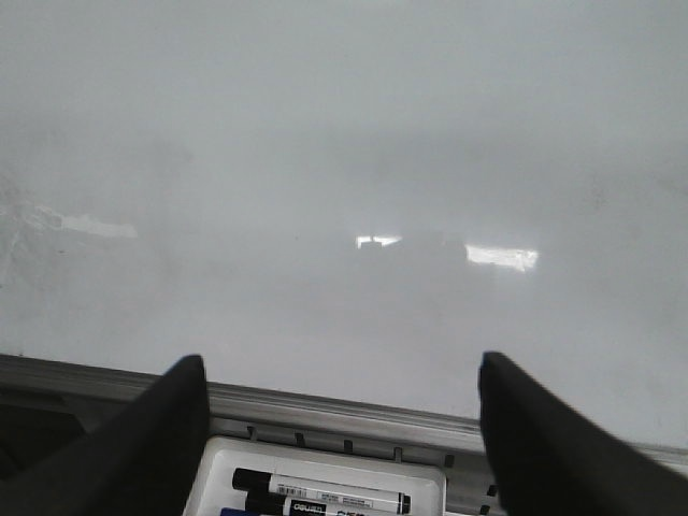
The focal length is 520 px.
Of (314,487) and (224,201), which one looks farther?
(314,487)

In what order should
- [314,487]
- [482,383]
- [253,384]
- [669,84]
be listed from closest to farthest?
[482,383], [669,84], [253,384], [314,487]

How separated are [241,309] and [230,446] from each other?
0.19m

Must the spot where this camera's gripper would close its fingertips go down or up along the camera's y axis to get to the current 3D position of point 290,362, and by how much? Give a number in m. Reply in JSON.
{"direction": "down", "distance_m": 0.036}

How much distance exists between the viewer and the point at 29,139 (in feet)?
1.05

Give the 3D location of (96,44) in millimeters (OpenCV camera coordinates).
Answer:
(-145, -116, 306)

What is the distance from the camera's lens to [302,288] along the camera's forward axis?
0.30 meters

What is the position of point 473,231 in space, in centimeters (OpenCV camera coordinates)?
(6.7, -0.8, 28.4)

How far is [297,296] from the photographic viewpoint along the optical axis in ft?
0.99

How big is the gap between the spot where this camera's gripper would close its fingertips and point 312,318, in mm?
186

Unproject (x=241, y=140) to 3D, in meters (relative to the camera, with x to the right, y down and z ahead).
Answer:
(-0.061, -0.060, 0.299)

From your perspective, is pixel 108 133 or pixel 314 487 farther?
pixel 314 487

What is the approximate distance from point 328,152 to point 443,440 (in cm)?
17.2

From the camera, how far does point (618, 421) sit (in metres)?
0.28

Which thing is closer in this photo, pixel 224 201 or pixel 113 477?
pixel 113 477

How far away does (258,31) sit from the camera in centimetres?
28.9

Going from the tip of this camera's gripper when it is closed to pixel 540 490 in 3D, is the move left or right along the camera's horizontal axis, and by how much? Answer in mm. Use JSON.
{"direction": "right", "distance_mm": 29}

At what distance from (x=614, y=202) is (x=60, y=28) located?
32.3cm

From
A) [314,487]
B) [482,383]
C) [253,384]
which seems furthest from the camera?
[314,487]

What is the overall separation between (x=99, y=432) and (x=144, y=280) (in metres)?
0.25

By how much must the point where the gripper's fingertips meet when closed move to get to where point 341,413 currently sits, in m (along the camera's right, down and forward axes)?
(-0.005, 0.064, 0.185)

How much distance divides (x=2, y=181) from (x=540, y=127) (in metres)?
0.32

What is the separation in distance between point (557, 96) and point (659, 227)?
0.08 metres

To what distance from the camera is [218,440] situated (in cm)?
44.0

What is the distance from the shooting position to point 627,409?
11.09 inches

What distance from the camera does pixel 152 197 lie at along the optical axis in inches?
12.27

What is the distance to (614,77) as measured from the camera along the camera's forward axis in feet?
0.87
